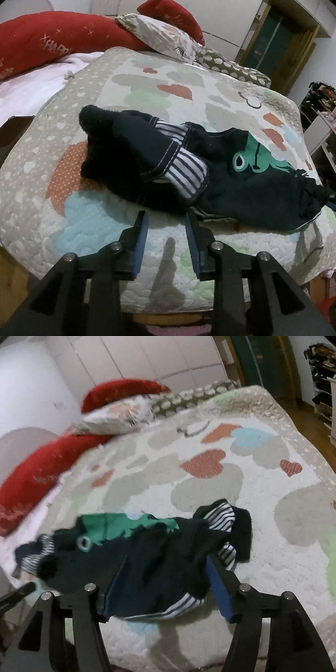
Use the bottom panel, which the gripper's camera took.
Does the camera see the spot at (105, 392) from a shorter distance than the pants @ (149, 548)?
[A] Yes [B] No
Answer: B
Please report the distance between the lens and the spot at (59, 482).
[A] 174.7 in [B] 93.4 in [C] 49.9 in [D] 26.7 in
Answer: D
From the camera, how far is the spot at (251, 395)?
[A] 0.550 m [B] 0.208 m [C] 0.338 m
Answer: C
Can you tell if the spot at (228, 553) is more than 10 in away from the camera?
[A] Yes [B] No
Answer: B
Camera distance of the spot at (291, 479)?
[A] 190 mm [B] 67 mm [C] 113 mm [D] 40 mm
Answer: A
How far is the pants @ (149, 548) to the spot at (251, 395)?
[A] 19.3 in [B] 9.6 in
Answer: A
